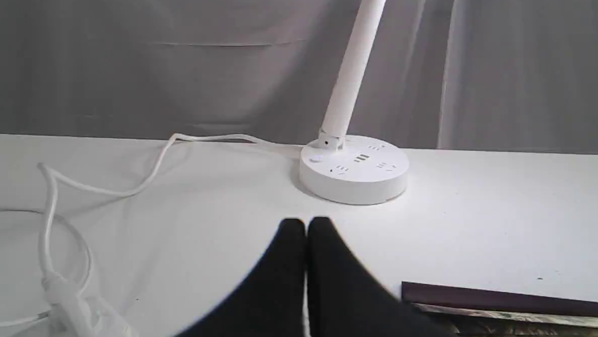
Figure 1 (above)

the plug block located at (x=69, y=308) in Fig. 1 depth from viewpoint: 32.3 cm.
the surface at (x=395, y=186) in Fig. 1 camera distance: 56.2 cm.
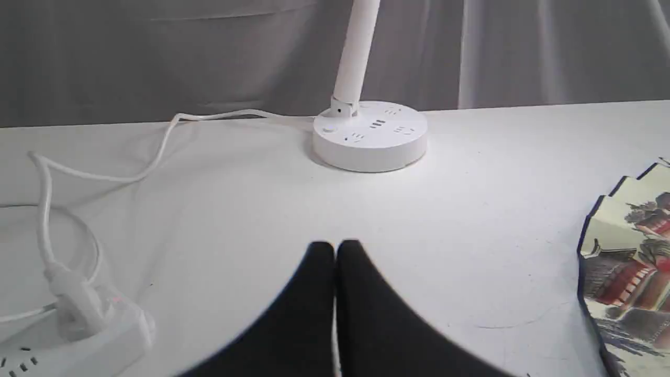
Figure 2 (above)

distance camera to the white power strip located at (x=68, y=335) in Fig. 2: 31.2 cm.
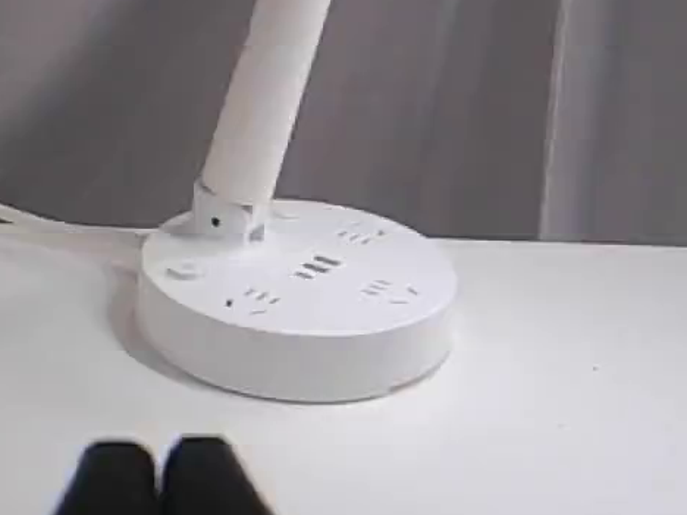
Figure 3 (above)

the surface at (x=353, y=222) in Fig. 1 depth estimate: 52.6 cm.
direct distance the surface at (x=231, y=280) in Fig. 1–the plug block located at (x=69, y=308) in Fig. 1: 14.8 cm.
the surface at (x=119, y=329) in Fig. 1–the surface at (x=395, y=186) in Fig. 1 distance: 34.6 cm.
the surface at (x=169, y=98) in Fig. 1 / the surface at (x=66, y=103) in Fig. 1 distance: 33.9 cm.
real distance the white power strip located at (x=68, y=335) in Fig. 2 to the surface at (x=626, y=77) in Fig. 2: 160.4 cm.
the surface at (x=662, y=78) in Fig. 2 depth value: 144.9 cm.
